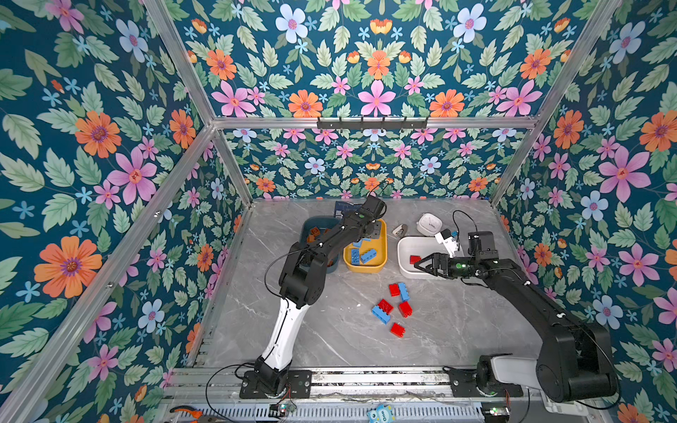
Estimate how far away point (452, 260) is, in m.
0.747
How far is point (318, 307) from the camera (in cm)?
90.5
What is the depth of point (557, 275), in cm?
89.2
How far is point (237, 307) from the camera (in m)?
0.906
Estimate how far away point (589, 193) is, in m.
0.761
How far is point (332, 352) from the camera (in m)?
0.812
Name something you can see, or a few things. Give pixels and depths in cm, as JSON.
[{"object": "red lego", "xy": [403, 307], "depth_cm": 88.1}, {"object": "red lego", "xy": [396, 329], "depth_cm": 85.3}, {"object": "small grey clip", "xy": [400, 231], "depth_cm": 108.7}]
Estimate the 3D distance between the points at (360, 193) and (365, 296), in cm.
50.6
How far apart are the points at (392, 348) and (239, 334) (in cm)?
50.0
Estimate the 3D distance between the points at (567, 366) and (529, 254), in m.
0.718
